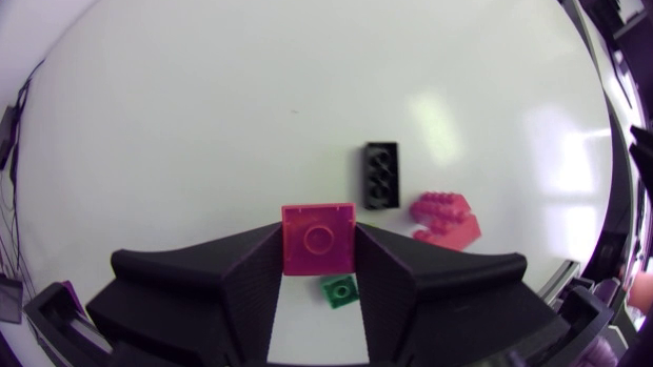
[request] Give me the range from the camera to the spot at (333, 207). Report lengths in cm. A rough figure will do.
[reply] roughly 10 cm
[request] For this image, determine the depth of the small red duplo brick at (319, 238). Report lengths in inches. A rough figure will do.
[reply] roughly 4 in
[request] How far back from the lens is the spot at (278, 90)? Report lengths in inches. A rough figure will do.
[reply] roughly 9 in
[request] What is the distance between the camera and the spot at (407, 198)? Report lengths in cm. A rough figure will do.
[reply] roughly 24 cm
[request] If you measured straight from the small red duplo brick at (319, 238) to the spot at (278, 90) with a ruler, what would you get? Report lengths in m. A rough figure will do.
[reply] roughly 0.19 m
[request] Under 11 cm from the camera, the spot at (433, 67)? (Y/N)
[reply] N
